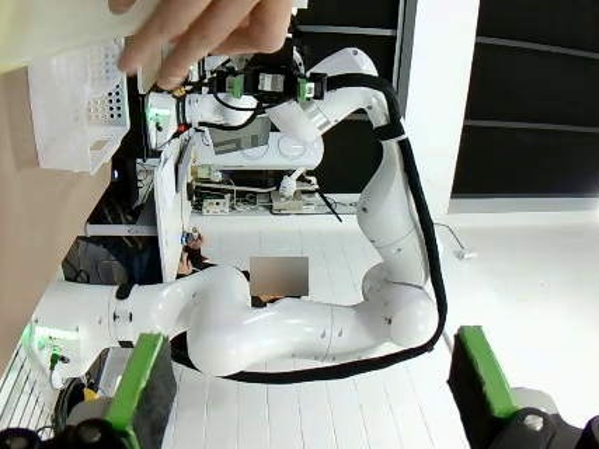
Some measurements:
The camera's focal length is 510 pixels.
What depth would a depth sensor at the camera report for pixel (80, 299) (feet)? 2.7 feet
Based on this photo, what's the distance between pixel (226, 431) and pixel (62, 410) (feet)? 7.5 feet
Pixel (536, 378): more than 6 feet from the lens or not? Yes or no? Yes
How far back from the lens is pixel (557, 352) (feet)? 11.2 feet
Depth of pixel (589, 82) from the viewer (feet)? 15.5 feet
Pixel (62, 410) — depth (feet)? 2.9 feet
